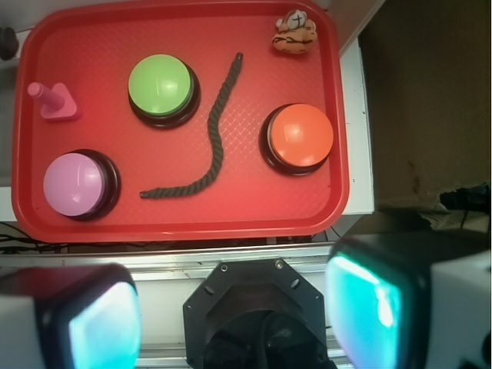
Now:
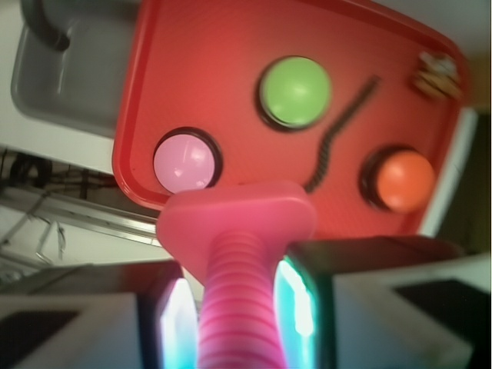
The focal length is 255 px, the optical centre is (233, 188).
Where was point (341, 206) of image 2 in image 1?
[254, 184]
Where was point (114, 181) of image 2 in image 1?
[23, 229]
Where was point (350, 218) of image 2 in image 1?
[268, 195]
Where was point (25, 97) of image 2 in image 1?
out of view
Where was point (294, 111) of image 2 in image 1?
[161, 101]
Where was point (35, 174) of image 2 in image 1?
out of view
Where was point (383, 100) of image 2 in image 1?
[254, 71]
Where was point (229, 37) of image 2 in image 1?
[97, 65]
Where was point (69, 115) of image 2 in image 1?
out of view
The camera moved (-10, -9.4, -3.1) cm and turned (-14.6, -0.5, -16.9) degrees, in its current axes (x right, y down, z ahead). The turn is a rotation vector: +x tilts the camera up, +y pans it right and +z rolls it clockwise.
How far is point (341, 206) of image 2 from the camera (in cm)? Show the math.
Same point in image 1: (254, 184)
Lens distortion: small
Corrected for the turn = (254, 184) rotated by (14.6, 0.5, 16.9) degrees = (267, 125)
Disparity in y = 125 - 206 = -81 px
Pixels from centre = 125 - 188 = -63 px
Depth = (focal length * move down - pixels from centre * move ahead) / disparity = (255 * (-9.4) - (-63) * (-3.1)) / (-81) = (-2397 - 195.3) / (-81) = -2592.3 / (-81) = 32.0 cm
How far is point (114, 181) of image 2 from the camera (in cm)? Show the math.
Same point in image 1: (23, 229)
Lens distortion: too large to triangulate
Estimated depth: about 32.8 cm
